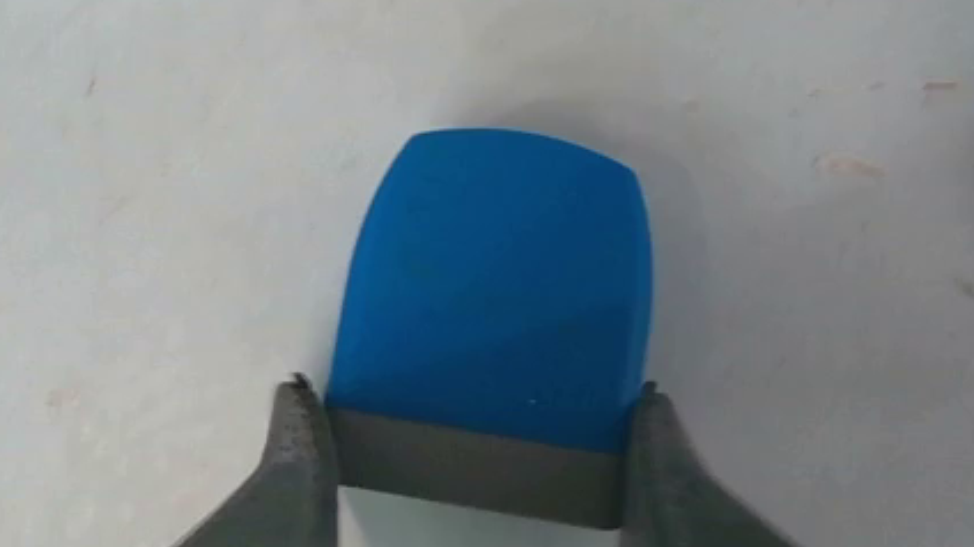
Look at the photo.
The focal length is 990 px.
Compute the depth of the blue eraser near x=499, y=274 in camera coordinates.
133 millimeters
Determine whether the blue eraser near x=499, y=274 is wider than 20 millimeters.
Yes
